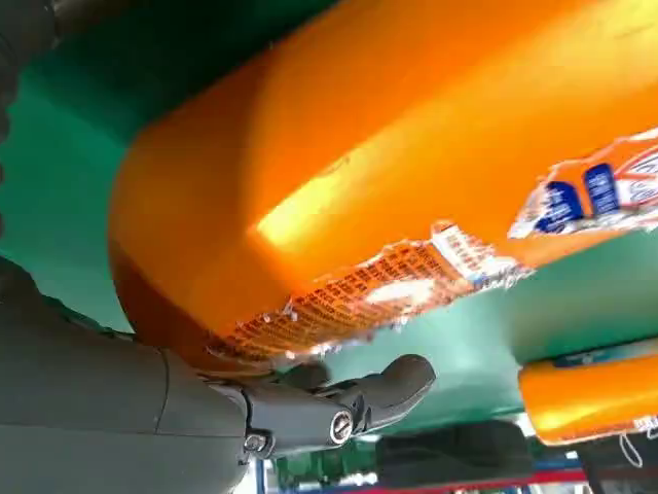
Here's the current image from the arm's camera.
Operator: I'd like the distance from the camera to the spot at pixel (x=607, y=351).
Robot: 26.7cm.
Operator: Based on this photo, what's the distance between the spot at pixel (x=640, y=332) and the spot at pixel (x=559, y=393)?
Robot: 5.6cm.
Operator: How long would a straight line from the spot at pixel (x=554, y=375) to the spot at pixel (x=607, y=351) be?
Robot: 3.2cm.
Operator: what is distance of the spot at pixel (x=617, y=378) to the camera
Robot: 25.6cm.
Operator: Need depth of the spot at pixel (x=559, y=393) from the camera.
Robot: 26.8cm.
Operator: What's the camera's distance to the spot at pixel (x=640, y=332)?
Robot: 25.6cm.
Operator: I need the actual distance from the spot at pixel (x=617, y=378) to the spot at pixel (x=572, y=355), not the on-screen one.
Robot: 2.7cm.
